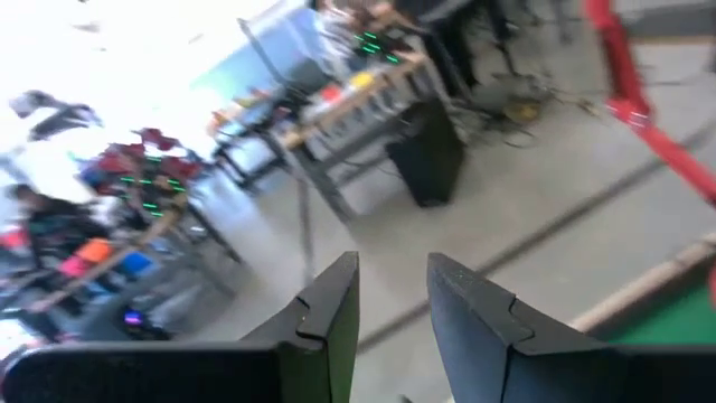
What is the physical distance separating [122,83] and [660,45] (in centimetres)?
489.9

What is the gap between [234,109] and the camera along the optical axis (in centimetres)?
429.0

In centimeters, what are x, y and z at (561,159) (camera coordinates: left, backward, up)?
(-122.1, -220.1, 27.7)

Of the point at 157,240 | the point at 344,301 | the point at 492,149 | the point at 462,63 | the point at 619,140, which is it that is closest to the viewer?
the point at 344,301

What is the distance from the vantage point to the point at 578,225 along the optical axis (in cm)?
170.8

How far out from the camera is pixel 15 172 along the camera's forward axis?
132.10 inches

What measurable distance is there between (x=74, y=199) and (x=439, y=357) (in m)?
3.50

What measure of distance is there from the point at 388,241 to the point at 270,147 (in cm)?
273.6

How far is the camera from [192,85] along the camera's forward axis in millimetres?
4114

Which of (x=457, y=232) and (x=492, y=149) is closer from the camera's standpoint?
(x=457, y=232)

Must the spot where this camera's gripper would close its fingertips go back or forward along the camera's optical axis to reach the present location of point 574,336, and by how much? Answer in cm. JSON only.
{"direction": "back", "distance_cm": 4.9}

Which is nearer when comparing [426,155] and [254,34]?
[426,155]

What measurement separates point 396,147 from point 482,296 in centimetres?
230.3

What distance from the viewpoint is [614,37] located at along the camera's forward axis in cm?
38.9

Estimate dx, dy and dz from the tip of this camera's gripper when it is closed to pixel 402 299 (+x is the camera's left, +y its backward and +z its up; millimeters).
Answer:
(-213, -1866, -496)

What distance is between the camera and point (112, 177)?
3.25m

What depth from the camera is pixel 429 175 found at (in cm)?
238.2

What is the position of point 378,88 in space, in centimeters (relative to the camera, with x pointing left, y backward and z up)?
(-13.0, -270.4, 86.5)

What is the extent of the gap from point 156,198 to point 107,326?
3.493ft

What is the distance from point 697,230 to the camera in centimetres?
137.0

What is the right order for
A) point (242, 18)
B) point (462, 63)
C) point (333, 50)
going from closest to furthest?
1. point (462, 63)
2. point (333, 50)
3. point (242, 18)

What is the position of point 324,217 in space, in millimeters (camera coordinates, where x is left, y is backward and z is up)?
(337, -3380, -120)

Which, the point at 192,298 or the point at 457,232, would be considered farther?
the point at 192,298

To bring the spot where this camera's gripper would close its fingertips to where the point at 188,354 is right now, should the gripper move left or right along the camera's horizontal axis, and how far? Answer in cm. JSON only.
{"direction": "left", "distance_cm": 2.7}

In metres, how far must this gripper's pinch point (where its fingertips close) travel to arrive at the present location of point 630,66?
0.44

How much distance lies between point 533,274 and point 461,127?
1967 millimetres

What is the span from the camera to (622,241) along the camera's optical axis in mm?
1512
